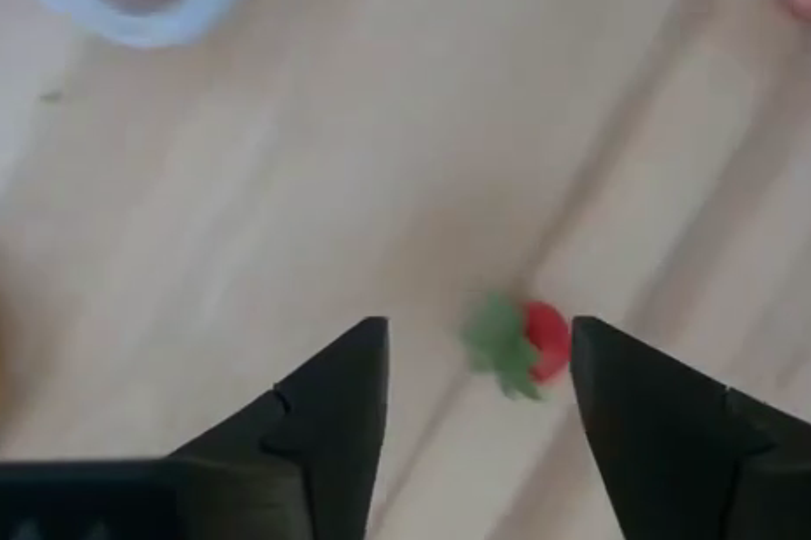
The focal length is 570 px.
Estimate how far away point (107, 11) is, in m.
0.161
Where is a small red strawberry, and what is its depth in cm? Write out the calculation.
Location: (519, 343)
Edge pixels: (475, 310), (558, 373)
Size in the image = √((558 − 475)² + (373 − 310)²) = 104 px
True size ≈ 4.0 cm
Distance = focal length × true size ÷ size in the image = 570 × 4.0 ÷ 104 = 21.9 cm
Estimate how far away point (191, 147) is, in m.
0.215
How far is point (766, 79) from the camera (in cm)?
22.0
